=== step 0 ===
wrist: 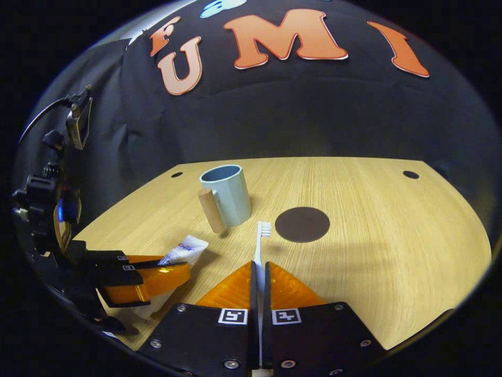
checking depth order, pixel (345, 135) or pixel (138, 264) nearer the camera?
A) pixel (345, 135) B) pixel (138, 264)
B
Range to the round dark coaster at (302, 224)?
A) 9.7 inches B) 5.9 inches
A
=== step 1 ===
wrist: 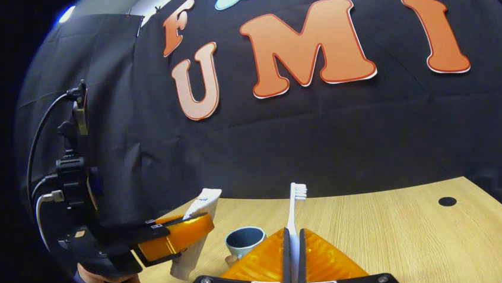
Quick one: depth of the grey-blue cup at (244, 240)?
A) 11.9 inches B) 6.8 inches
A
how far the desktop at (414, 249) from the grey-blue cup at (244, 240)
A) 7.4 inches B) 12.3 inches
B
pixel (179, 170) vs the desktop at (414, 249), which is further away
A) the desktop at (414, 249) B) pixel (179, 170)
B
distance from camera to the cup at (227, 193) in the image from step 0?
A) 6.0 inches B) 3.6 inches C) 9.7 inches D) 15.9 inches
C
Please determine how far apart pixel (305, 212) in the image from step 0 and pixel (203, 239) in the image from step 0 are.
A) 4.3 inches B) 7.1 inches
B
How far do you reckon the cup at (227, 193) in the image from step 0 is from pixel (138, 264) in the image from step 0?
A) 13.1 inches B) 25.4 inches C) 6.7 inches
C
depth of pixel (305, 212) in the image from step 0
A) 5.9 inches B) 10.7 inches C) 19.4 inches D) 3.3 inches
B
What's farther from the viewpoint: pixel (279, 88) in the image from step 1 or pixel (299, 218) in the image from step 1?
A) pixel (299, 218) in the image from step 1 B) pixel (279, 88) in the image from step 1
B
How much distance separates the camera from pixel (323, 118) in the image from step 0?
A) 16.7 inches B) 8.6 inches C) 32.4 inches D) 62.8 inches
A
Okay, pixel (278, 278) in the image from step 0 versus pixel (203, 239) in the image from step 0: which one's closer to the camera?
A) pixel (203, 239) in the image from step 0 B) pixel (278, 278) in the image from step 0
B
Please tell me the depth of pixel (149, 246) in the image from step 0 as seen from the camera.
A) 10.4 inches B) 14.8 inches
A
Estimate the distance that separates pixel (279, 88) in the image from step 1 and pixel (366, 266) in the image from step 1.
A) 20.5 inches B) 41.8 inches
A
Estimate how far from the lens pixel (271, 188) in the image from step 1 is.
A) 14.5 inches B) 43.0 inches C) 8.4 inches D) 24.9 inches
D
